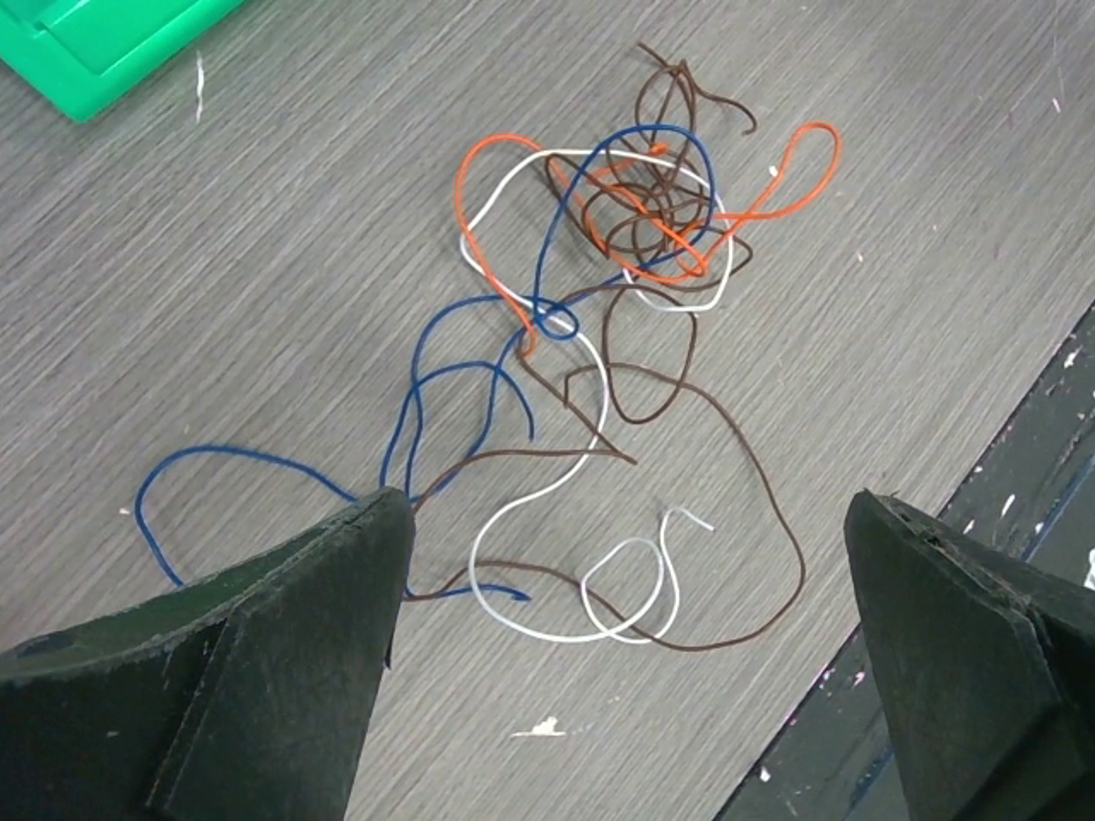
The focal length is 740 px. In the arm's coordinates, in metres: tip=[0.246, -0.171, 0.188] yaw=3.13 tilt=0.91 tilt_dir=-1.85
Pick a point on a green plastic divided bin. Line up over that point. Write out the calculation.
Green plastic divided bin: pixel (81, 47)
Going straight down, the gripper lands at: (511, 452)
Error right in the image ≈ -0.140 m
Error up in the image ≈ 0.131 m
Image right, in the arm's axes = (cos(yaw), sin(yaw)) = (cos(3.13), sin(3.13)) = (-1.000, 0.012)
Image up, in the arm's axes = (-sin(yaw), cos(yaw)) = (-0.012, -1.000)
Move = error right × image right + error up × image up = -0.140 × (-1.000, 0.012) + 0.131 × (-0.012, -1.000) = (0.138, -0.133) m
Target = tip + move = (0.246, -0.171) + (0.138, -0.133) = (0.384, -0.304) m
Distance to move = √(0.138² + (-0.133)²) = 0.192 m
Lined up before the move (within 0.02 m)? 0.192 ≥ 0.02, so no
